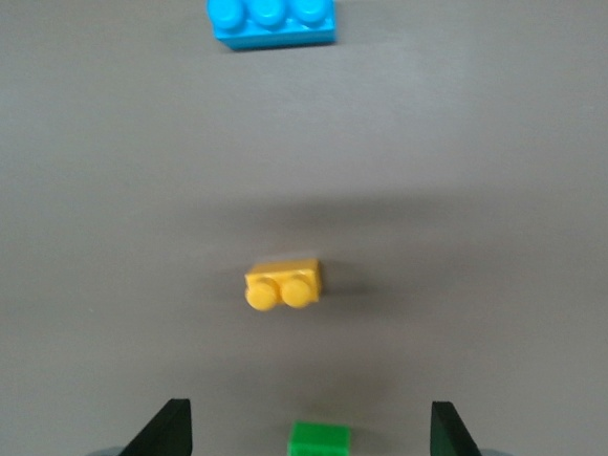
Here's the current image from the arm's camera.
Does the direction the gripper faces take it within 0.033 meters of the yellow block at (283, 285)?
no
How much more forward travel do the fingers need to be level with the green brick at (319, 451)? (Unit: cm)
24.4 centimeters
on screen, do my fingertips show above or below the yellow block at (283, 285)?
below
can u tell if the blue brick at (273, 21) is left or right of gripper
left
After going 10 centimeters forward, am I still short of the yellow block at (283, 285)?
yes
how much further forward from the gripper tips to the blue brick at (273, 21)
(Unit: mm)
154 millimeters
